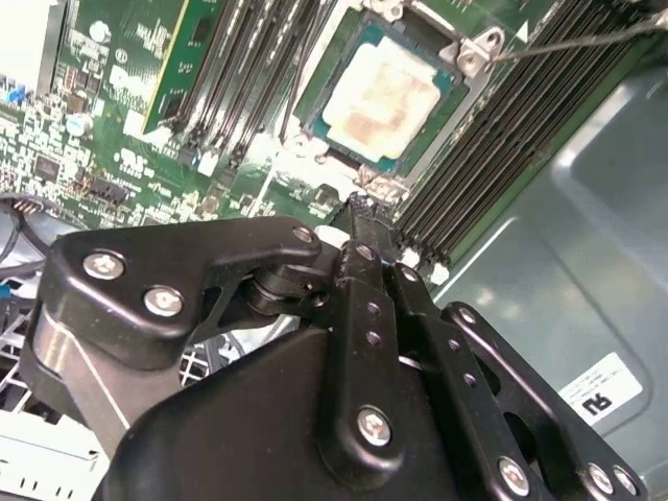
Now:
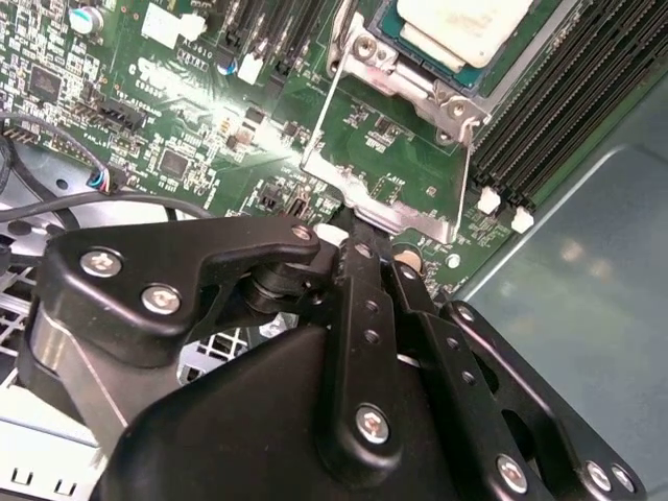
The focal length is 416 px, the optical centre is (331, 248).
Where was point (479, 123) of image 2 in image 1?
[400, 198]
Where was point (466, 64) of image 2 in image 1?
[382, 155]
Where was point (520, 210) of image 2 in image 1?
[438, 266]
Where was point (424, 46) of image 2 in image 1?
[347, 143]
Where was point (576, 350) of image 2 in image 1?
hidden
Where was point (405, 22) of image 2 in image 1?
[330, 126]
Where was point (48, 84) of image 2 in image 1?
[49, 168]
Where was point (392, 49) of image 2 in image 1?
[323, 144]
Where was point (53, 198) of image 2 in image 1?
hidden
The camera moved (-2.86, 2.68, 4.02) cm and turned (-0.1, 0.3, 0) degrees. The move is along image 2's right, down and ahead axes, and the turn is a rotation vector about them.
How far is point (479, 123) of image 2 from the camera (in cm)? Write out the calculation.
Same point in image 1: (400, 198)
Lens distortion: small
Without the rotation = (400, 198) rotated by (0.1, -0.3, 0) degrees = (398, 197)
Disparity in x = 398 - 479 = -81 px
Pixels from centre = 398 - 331 = 67 px
Depth = (focal length · move right - pixels from centre · move ahead) / disparity = (416 · (-2.86) - 67 · 4.02) / (-81) = (-1189.76 - 269.34) / (-81) = -1459.1 / (-81) = 18.0 cm
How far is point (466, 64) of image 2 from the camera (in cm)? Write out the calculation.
Same point in image 1: (382, 155)
Lens distortion: small
Without the rotation = (382, 155) rotated by (0.1, -0.3, 0) degrees = (380, 154)
Disparity in y = 154 - 64 = 90 px
Pixels from centre = 154 - 248 = -94 px
Depth = (focal length · move down - pixels from centre · move ahead) / disparity = (416 · 2.68 - (-94) · 4.02) / 90 = (1114.88 - (-377.88)) / 90 = 1492.76 / 90 = 16.6 cm
